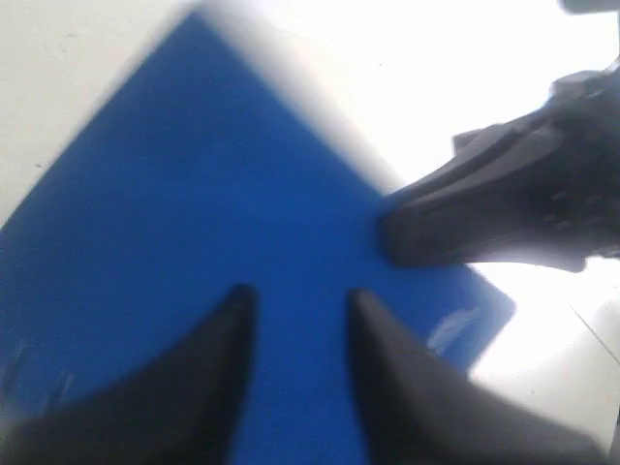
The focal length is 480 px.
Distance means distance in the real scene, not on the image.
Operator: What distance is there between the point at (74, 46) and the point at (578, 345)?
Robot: 24.1 inches
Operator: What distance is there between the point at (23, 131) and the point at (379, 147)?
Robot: 16.4 inches
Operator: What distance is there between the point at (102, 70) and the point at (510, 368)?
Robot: 18.0 inches
